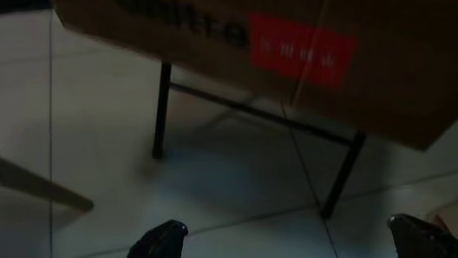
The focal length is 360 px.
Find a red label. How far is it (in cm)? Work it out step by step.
Pixel: (301, 50)
Opposite edges: (249, 38), (349, 63)
Apparent span = sqrt((349 - 249)**2 + (63 - 38)**2) = 103 px
Real span ~ 10.2 cm
Depth = focal length * real span / apparent span = 360 * 10.2 / 103 = 35.7 cm
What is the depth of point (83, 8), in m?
0.416
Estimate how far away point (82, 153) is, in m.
0.825
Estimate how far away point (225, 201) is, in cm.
80.7
